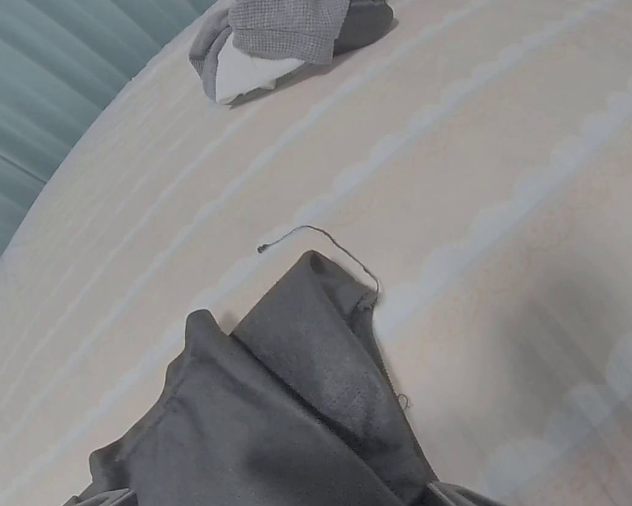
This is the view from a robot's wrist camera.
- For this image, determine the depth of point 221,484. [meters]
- 0.113 meters.
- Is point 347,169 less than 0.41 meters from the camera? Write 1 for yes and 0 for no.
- 1
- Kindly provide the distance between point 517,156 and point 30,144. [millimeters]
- 1690 millimeters.
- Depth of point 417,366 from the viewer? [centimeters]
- 11.6 centimeters.
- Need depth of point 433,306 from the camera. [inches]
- 5.0 inches.
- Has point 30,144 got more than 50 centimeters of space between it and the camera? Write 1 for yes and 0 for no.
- 1
